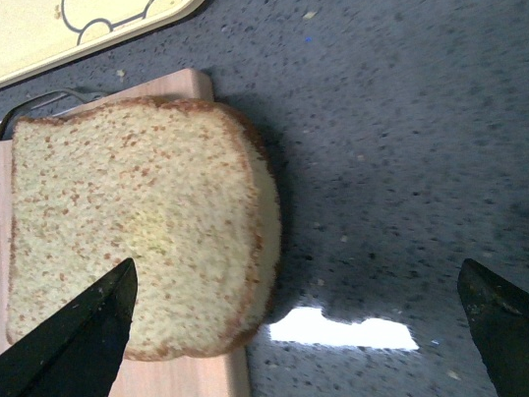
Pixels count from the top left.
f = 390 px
Q: Imagine the robot picked up the yellow bear tray at (32, 5) and placed it at the wooden cutting board at (179, 385). Would it have moved the object closer to the camera or farther from the camera?
1: farther 2: closer
A: 2
Q: Can you tell me whether moving the gripper 0.09 m forward would bring its fingertips beyond the bread slice?
1: No 2: Yes
A: 2
Q: If the yellow bear tray at (32, 5) were picked up and set down at the wooden cutting board at (179, 385), which way would it have moved across the image: left or right?
1: right 2: left
A: 1
Q: For the bread slice to end up at the yellow bear tray at (32, 5), does it shift right or left?
1: left 2: right
A: 1
Q: If the bread slice were slid to the yellow bear tray at (32, 5), which way would it move in the image, down or up?
1: down 2: up
A: 2
Q: To land on the wooden cutting board at (179, 385), should the bread slice move up or down on screen?
1: down 2: up
A: 1
